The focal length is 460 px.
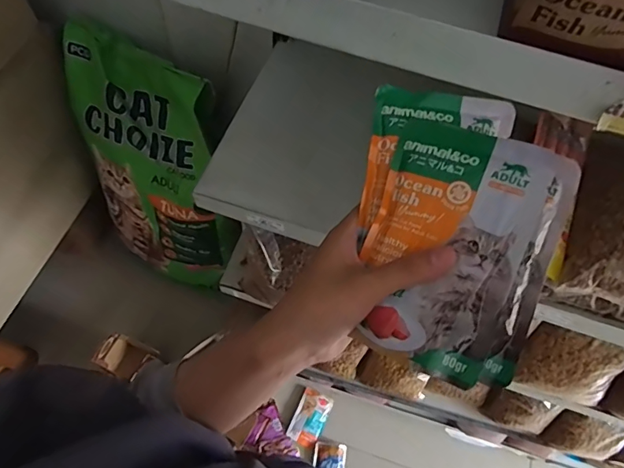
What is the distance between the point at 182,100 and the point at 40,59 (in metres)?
0.375

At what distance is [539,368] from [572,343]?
7.1 cm

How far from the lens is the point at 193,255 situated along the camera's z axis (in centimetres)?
122.7

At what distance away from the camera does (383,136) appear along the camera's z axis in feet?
0.999

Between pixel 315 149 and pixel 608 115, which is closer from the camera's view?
pixel 608 115

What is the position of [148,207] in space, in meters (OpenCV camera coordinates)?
(-0.418, -0.067, 1.173)

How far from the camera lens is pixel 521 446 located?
119.4 centimetres

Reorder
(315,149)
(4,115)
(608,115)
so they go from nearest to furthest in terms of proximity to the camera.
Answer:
1. (608,115)
2. (315,149)
3. (4,115)

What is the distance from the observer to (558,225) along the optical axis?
278 millimetres

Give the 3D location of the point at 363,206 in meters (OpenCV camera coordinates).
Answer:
(0.034, -0.018, 0.303)

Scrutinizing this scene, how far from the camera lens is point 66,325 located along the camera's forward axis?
1.513 meters

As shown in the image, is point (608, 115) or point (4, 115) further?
point (4, 115)

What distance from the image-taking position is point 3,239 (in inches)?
41.92

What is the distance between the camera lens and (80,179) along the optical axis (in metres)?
1.305

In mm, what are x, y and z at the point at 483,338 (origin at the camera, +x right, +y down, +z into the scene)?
(98, 60, 262)

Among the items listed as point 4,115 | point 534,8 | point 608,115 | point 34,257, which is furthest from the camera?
point 34,257

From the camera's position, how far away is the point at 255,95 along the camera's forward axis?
666 mm

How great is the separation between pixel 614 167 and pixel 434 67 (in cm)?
32.5

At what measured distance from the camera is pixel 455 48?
0.292m

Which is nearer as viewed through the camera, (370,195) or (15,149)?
(370,195)

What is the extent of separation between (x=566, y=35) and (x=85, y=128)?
1102 millimetres

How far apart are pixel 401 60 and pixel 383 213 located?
10.4 centimetres

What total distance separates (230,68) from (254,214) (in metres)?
0.458
